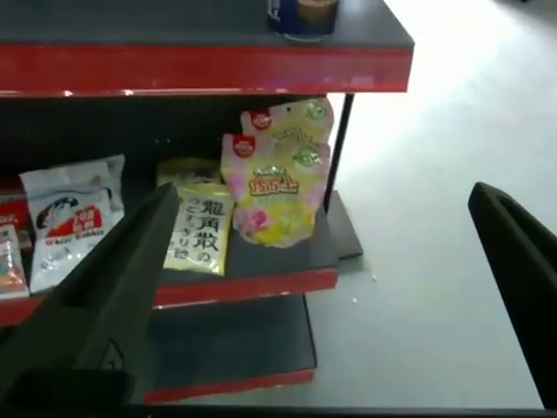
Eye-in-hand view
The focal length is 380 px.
How far away from the viewer does point (244, 151) sit? Give it in m.
0.614 meters
Quick one: how much further out is point (208, 387) than point (377, 19)? Give it in m.
0.588 meters
Give me the range from the camera to point (66, 79). Give it in m.
0.322 meters
